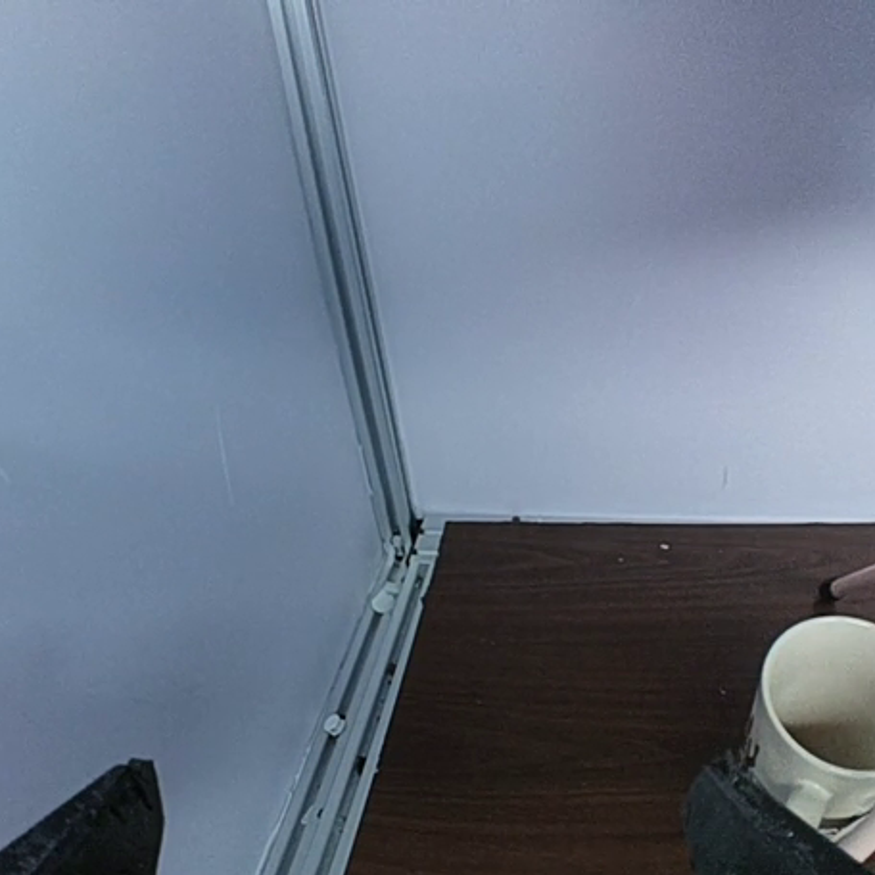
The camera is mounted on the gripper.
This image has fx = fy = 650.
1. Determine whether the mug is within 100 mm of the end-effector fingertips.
No
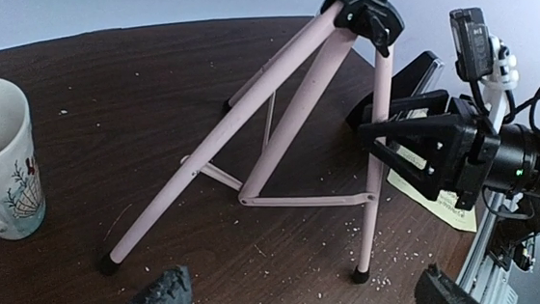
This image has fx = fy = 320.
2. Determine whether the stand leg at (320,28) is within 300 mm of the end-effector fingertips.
Yes
